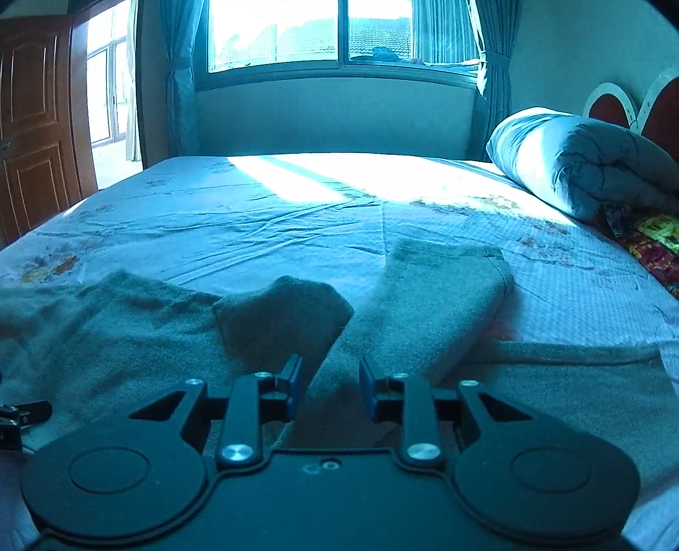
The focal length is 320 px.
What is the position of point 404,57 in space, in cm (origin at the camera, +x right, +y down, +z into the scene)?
(48.3, -157.1, 168.1)

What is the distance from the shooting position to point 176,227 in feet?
1.606

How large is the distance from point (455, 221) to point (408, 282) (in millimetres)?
265

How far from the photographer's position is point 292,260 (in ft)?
1.235

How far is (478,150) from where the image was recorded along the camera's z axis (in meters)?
1.484

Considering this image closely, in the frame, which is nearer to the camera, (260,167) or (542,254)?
(542,254)

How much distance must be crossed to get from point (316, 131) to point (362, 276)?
1.457 metres

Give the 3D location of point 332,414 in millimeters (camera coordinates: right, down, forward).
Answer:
(0, 60, 144)

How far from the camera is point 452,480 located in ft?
0.158

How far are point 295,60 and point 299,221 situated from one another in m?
1.485

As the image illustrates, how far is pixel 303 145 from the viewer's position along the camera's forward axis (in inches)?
61.76

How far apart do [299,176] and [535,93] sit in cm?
151.3

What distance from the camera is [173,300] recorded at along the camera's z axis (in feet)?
0.893

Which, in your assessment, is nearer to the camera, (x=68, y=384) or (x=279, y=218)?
(x=68, y=384)

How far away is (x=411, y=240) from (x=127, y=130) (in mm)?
3990

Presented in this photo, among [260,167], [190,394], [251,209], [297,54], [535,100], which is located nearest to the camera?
[190,394]

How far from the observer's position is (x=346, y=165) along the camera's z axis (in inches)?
34.83

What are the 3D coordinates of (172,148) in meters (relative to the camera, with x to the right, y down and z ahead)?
(-0.892, -0.784, 1.475)

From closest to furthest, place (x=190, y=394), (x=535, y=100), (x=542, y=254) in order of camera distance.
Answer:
1. (x=190, y=394)
2. (x=542, y=254)
3. (x=535, y=100)

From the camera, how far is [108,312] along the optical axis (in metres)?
0.258

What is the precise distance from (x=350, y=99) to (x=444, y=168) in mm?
853

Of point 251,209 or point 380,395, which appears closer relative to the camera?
point 380,395

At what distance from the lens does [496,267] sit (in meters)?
0.320
